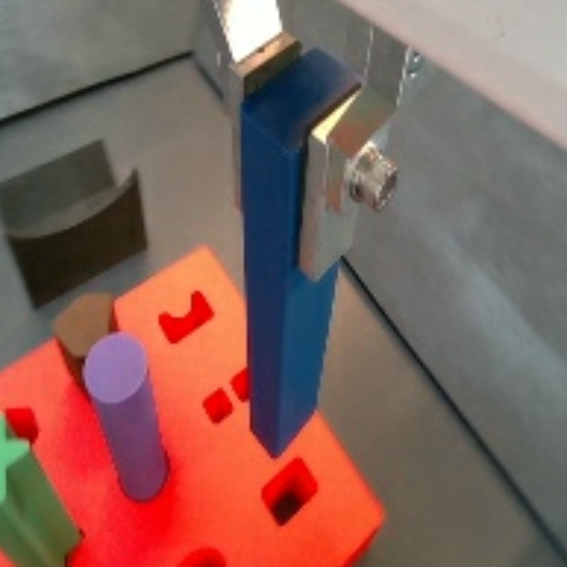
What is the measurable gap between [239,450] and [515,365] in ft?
0.786

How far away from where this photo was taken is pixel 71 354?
0.291 meters

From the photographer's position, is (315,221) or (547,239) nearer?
(315,221)

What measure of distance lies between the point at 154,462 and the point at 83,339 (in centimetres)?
7.8

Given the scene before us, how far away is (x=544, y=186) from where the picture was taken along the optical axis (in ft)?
1.321

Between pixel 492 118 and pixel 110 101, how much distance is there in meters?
0.447

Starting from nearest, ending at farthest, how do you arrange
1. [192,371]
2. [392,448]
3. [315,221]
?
[315,221]
[192,371]
[392,448]

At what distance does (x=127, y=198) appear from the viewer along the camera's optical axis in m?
0.426

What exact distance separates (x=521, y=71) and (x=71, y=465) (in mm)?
318

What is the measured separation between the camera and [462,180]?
1.436 ft

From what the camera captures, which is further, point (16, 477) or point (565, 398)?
point (565, 398)

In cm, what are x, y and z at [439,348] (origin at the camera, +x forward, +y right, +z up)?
(42.4, 14.2, -4.5)

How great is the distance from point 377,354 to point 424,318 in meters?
0.050

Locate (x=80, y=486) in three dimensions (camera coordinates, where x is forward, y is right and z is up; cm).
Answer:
(29.7, -13.6, -10.2)

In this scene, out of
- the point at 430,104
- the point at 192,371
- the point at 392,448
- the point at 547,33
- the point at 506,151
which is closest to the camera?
the point at 547,33

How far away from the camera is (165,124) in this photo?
57.6 cm

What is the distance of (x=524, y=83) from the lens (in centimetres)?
6.6

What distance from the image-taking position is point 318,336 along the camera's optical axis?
0.193 metres

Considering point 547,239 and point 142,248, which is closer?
point 547,239

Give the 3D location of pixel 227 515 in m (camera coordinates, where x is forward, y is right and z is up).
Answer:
(0.299, -0.037, -0.116)

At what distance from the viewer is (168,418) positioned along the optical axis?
328 millimetres

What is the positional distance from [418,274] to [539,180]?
0.115 m

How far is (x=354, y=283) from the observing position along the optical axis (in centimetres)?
47.7
